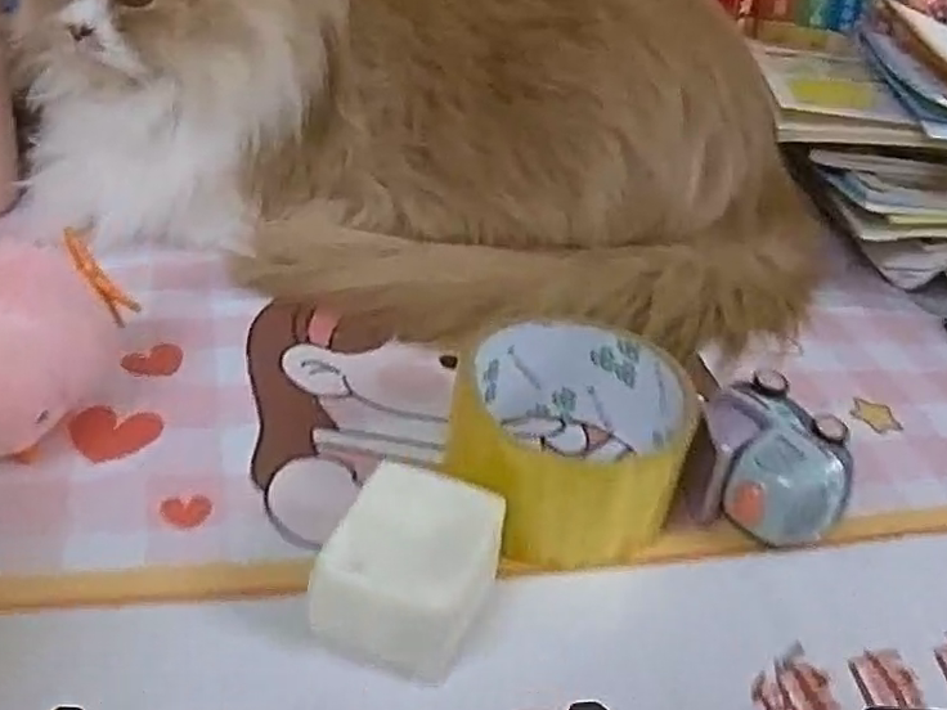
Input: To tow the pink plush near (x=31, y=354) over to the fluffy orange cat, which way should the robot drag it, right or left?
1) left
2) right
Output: 2)
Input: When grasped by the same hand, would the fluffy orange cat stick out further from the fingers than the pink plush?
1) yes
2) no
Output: 1)
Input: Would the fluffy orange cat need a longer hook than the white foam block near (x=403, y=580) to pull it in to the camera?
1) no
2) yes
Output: 2)
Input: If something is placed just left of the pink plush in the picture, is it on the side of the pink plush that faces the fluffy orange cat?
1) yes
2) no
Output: 2)
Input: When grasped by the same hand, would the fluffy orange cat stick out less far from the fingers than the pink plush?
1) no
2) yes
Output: 1)
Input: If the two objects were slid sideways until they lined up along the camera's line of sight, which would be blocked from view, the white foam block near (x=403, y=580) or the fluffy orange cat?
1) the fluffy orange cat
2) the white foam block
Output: 1)
